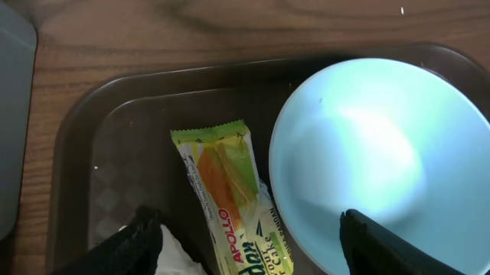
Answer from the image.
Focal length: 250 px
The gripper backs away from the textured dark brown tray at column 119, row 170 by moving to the right.
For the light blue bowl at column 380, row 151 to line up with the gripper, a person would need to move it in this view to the left.
